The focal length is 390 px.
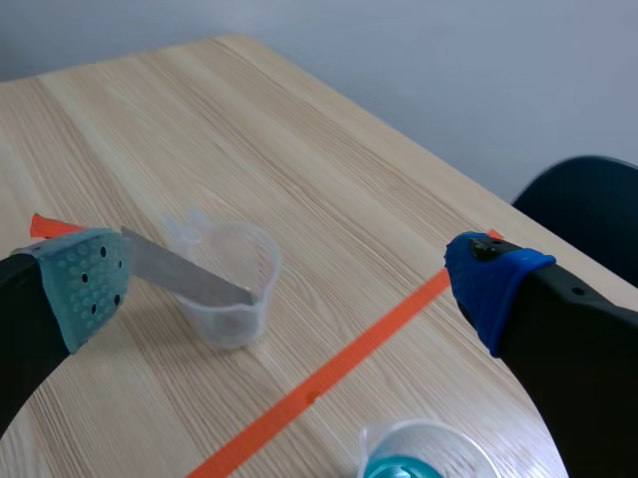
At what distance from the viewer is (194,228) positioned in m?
0.45

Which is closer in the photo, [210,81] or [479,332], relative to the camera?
[479,332]

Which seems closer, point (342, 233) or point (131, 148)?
point (342, 233)

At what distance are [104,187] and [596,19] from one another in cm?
103.0

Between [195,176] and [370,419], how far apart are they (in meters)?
0.36

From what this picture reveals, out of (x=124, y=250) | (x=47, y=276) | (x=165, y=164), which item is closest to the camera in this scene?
(x=47, y=276)

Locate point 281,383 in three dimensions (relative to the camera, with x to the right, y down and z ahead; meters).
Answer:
(-0.038, 0.130, 0.343)

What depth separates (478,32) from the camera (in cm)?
84.8

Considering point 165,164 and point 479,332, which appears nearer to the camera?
point 479,332

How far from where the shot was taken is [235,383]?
1.112 feet

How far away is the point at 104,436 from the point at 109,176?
0.32 meters

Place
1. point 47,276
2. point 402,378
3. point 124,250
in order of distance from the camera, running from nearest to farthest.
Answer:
1. point 47,276
2. point 124,250
3. point 402,378

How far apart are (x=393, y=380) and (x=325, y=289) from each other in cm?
11.5

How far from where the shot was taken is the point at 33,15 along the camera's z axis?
0.71 meters

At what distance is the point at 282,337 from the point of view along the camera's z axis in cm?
37.3

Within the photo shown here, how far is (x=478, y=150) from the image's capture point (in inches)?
43.14

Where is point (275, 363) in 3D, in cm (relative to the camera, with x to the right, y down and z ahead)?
(-4.5, 11.6, 35.4)

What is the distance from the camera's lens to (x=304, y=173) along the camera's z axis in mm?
536

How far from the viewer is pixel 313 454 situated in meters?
0.31

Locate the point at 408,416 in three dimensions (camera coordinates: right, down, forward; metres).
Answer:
(0.072, 0.156, 0.335)

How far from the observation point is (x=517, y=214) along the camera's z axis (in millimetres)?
529

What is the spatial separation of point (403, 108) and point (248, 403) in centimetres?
83.9

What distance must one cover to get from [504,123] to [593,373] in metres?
1.11
